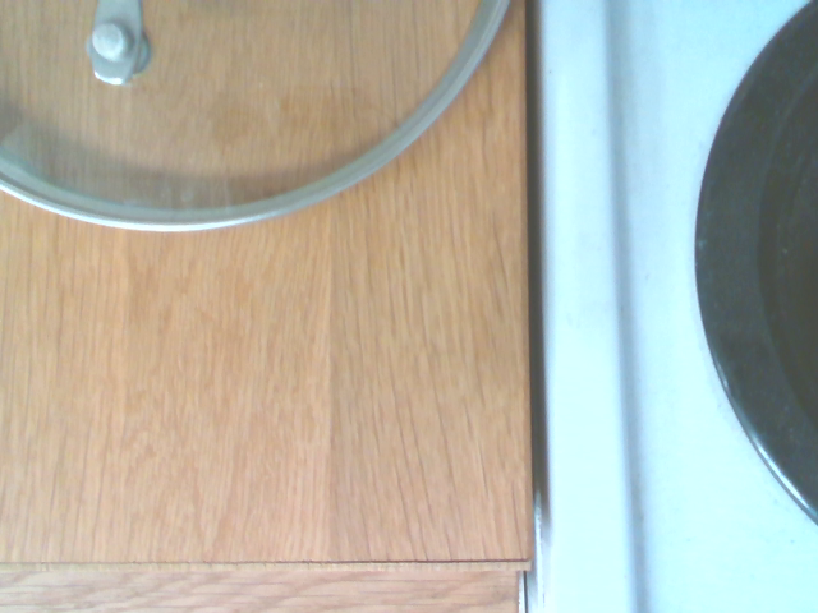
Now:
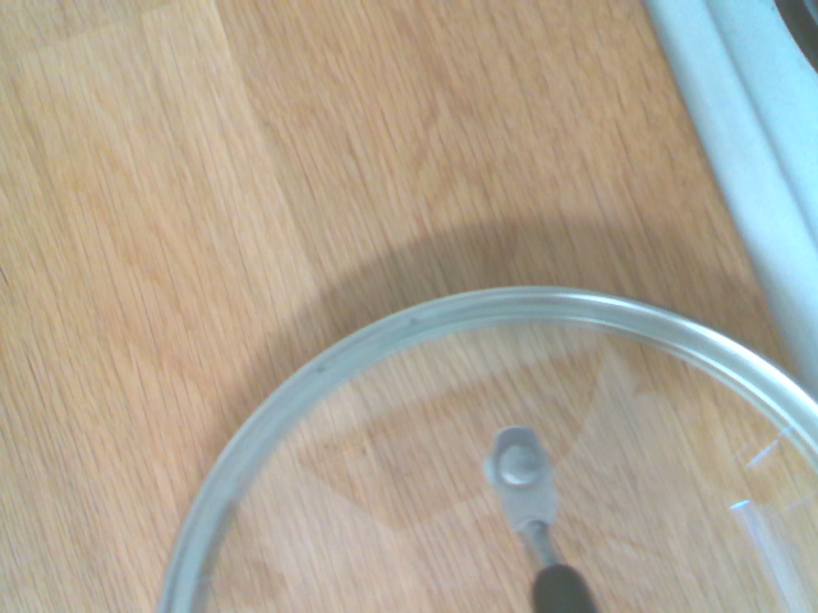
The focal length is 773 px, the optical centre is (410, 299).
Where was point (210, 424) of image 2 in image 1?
out of view
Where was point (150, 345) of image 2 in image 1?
out of view
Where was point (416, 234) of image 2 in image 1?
out of view
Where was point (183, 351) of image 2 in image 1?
out of view
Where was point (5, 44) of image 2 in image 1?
out of view
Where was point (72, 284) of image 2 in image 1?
out of view
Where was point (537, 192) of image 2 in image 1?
out of view
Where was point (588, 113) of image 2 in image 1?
out of view
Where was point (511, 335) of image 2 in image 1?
out of view
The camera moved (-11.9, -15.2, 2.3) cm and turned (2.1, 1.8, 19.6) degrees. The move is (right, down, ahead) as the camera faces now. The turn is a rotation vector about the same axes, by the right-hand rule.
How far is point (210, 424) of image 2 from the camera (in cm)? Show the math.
In image 1: out of view, so can't triangulate
Depth ≈ 19.0 cm
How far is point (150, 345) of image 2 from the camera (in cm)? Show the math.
In image 1: out of view, so can't triangulate
Depth ≈ 19.1 cm
